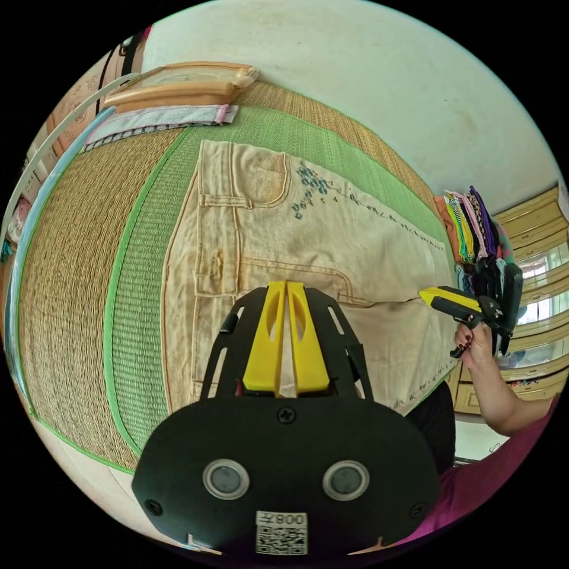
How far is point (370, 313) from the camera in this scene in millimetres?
347

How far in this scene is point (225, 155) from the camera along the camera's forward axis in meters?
0.27

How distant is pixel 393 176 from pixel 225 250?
882 millimetres

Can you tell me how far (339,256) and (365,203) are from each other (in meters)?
0.25

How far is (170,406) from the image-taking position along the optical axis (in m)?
0.18

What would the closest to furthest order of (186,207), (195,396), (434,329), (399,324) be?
(195,396), (186,207), (399,324), (434,329)

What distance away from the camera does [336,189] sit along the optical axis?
1.291 feet

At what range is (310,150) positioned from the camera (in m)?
0.41

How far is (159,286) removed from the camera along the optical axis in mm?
210

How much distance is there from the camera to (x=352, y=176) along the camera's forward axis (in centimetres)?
46.0

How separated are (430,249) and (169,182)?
99.8 cm

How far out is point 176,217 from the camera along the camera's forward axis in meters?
0.24

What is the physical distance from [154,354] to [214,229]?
0.725 feet

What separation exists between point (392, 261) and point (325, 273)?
0.873 ft

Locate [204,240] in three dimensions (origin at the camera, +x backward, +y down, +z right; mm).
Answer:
(-245, -79, -138)

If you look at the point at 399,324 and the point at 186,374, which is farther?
the point at 399,324

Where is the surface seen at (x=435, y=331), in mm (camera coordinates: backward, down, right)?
(-510, 169, 596)

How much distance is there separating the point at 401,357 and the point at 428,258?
489 mm

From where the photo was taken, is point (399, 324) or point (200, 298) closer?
point (200, 298)

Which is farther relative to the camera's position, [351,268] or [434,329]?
[434,329]

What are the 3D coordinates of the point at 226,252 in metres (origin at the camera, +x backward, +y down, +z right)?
(-0.249, -0.058, -0.099)

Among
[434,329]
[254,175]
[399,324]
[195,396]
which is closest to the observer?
[195,396]

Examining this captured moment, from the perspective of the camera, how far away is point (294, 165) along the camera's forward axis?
346 mm
